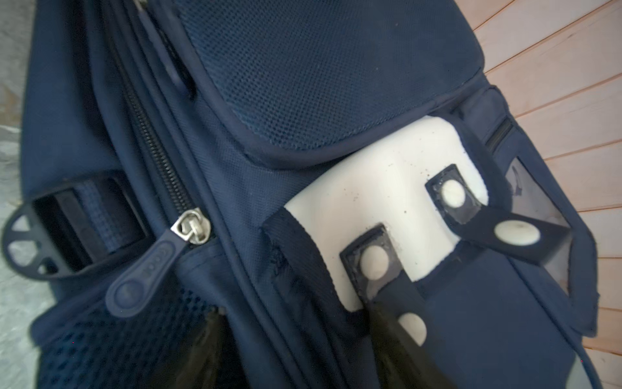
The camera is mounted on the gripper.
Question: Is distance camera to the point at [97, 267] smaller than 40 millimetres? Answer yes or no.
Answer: No

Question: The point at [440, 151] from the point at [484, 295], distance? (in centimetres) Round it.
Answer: It's about 8 centimetres.

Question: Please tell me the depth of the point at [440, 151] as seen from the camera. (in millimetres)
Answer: Around 117 millimetres.

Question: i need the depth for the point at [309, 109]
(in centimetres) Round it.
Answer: Roughly 9 centimetres.

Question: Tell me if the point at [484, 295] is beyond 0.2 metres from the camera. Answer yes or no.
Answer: No

